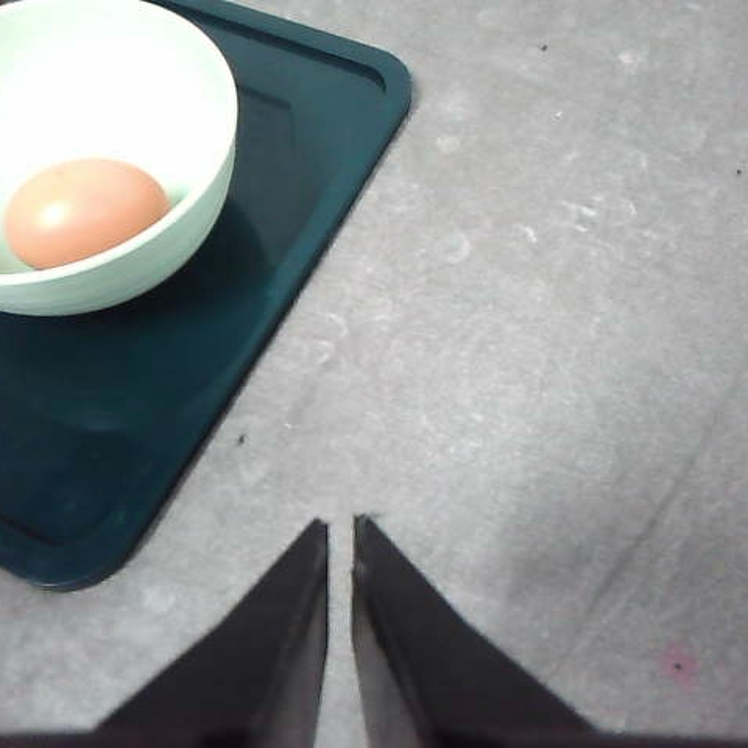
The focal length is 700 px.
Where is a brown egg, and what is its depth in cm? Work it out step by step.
Pixel: (84, 211)
Edges: (6, 239), (152, 177)
Apparent size = √((152 − 6)² + (239 − 177)²) = 159 px
Actual size ≈ 5.8 cm
Distance = focal length × actual size / apparent size = 700 × 5.8 / 159 = 25.5 cm
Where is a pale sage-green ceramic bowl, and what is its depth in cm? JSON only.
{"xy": [47, 148], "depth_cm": 29.0}
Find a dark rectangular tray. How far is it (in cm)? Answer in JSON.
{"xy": [63, 452], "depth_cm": 24.9}
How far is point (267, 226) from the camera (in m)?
0.291
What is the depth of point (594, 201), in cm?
29.7
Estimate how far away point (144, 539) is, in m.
0.238
